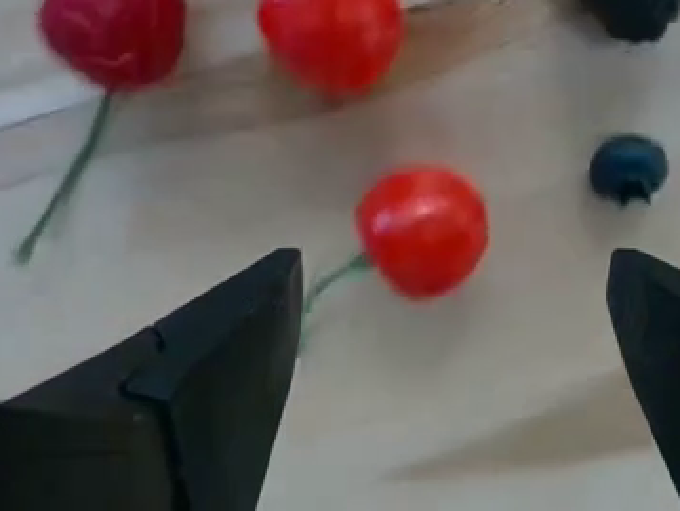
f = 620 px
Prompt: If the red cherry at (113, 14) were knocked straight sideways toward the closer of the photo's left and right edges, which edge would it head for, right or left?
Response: left

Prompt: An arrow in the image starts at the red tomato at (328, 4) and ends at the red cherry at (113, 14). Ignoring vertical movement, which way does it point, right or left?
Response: left

